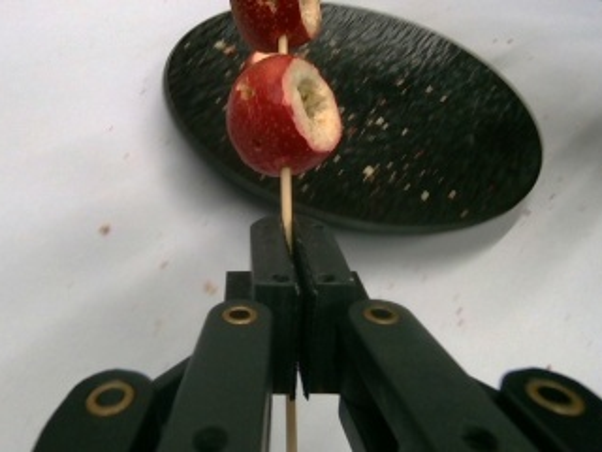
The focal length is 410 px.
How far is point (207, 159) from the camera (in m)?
0.182
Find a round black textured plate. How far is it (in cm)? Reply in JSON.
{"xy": [433, 164], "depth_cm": 21.3}
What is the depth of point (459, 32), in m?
0.342
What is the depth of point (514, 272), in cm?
18.8
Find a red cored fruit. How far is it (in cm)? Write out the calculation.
Location: (285, 121)
Endpoints: (256, 65), (307, 168)
Apparent size = √((307 − 256)² + (168 − 65)²) = 115 px
Real size ≈ 2.4 cm
Distance from the camera = focal length × real size / apparent size = 410 × 2.4 / 115 = 8.6 cm
